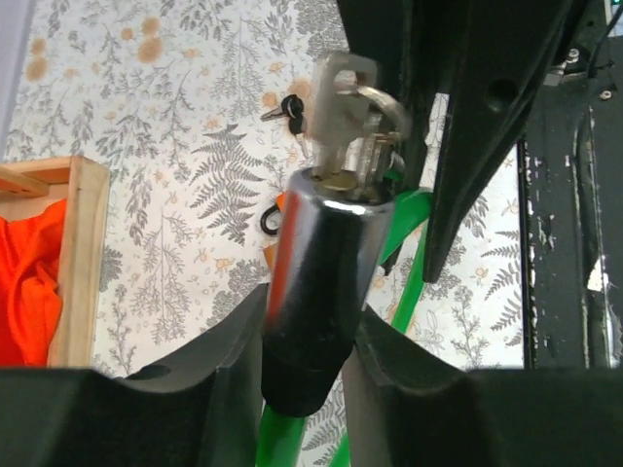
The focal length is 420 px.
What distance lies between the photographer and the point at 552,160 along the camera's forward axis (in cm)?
42.2

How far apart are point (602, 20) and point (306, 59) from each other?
32.1 cm

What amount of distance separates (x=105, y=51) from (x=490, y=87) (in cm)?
64.9

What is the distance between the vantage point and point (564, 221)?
16.04 inches

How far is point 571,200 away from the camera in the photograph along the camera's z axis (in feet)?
1.343

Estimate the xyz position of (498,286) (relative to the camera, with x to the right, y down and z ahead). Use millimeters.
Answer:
(185, 52, 411)

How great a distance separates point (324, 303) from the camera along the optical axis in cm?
8.6

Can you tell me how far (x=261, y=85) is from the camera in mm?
530

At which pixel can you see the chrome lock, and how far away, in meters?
[326, 264], 0.082 meters

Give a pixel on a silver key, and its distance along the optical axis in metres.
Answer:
[335, 95], 0.077 metres

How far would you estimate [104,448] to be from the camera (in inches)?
1.32

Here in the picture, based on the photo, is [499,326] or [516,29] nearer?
[516,29]

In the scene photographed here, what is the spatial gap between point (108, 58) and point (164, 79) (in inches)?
4.24

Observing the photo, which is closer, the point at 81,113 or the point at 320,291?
the point at 320,291

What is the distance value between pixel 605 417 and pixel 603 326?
1.419ft

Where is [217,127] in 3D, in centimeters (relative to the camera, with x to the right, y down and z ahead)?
(-11.9, -13.4, 53.3)

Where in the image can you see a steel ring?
(380,102)

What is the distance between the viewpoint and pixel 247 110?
1.729 ft

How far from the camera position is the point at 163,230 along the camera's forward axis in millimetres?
523

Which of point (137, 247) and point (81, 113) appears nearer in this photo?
point (137, 247)
